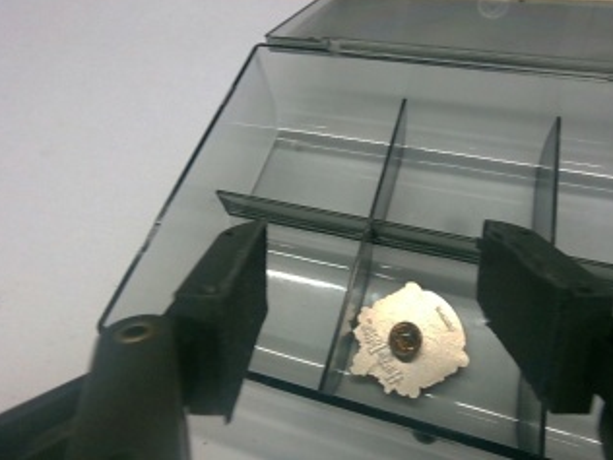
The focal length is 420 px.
From this photo, how wide is the gold pin badge? Give it in centimetres. A rough figure will do. Format: JSON

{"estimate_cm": 4}

Camera distance of the gold pin badge? Give it in centimetres. A rough figure will do. Format: JSON

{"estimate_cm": 14}

Now find how far the gold pin badge at [408, 338] is from the divider at [367, 237]. Give it in centimetres. A rough figure will do. Format: JSON

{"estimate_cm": 4}

